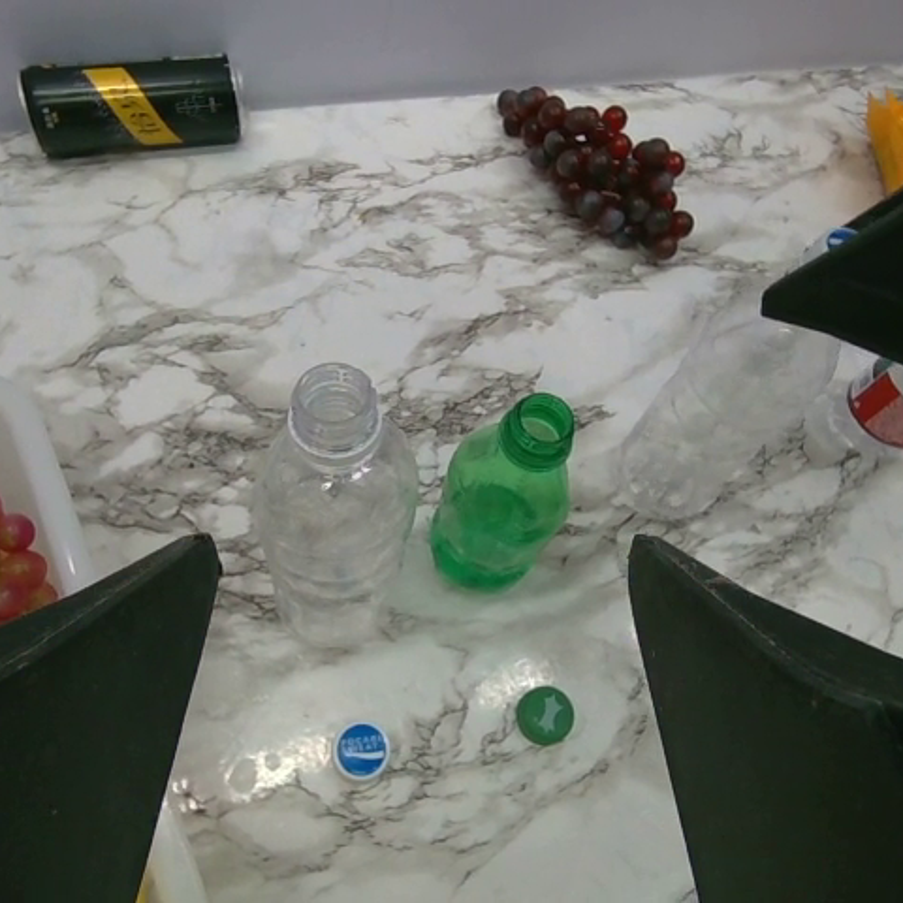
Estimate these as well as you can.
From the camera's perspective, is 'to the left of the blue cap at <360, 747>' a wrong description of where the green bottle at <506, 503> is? yes
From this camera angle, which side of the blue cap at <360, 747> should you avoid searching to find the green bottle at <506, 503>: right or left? left
